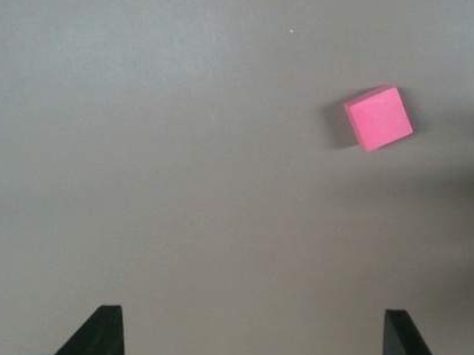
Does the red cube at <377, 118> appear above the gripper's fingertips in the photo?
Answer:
yes
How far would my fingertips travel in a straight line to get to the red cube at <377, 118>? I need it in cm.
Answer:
39.9
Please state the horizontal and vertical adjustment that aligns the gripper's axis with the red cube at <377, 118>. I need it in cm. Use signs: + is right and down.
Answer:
12.2, -8.7
